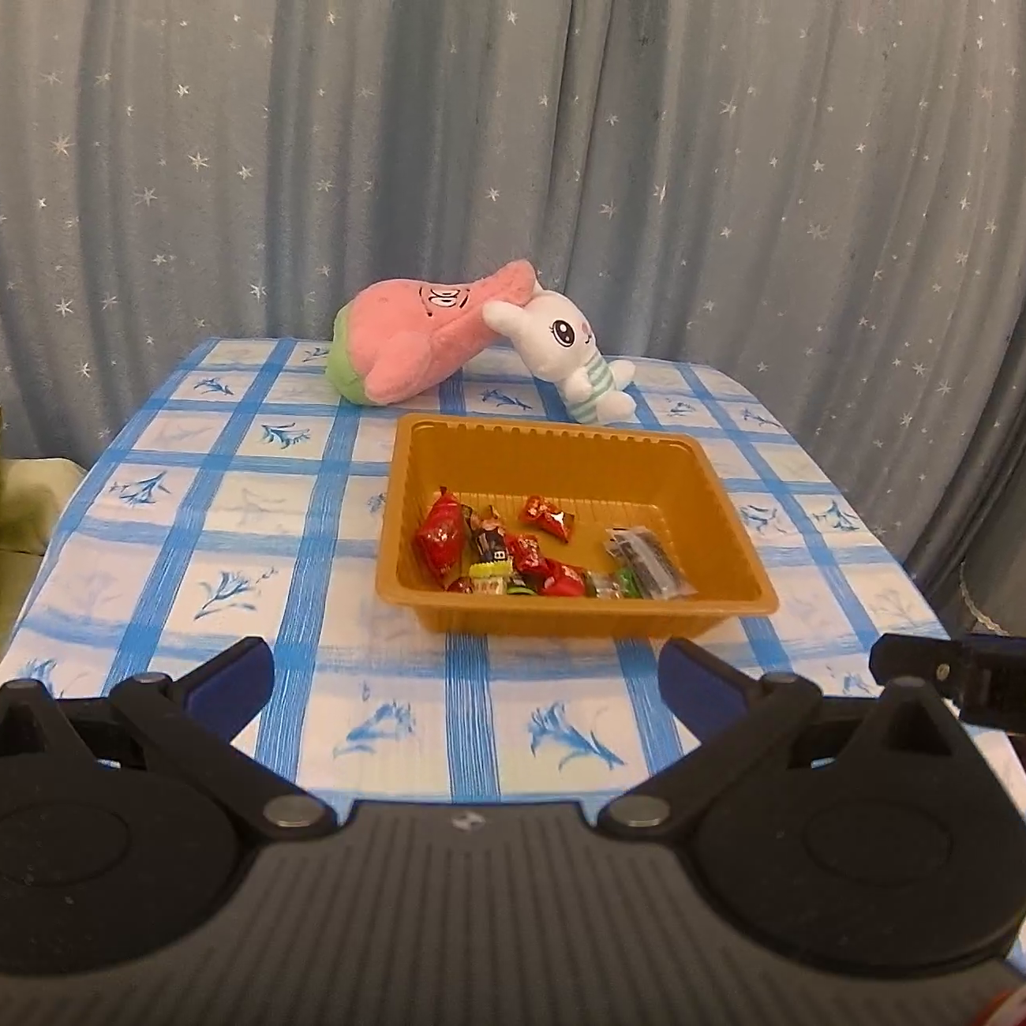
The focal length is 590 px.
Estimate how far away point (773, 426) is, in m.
0.71
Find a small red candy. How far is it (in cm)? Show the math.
Position in the image: (538, 511)
Edges: (524, 505), (571, 527)
Size in pixels = √((571 − 524)² + (527 − 505)²) = 52 px
Physical size ≈ 4.4 cm
Depth = focal length × physical size ÷ size in pixels = 590 × 4.4 ÷ 52 = 49.9 cm
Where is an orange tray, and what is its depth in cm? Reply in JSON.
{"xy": [617, 479], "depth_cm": 52.2}
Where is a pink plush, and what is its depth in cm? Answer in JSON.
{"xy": [402, 336], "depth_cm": 58.0}
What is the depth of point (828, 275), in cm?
79.0
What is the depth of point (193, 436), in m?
0.57
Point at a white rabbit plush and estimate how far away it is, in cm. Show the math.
Position in the image: (547, 329)
Edges: (523, 306), (628, 418)
Size in pixels = √((628 − 523)² + (418 − 306)²) = 154 px
Physical size ≈ 16.2 cm
Depth = focal length × physical size ÷ size in pixels = 590 × 16.2 ÷ 154 = 62.1 cm
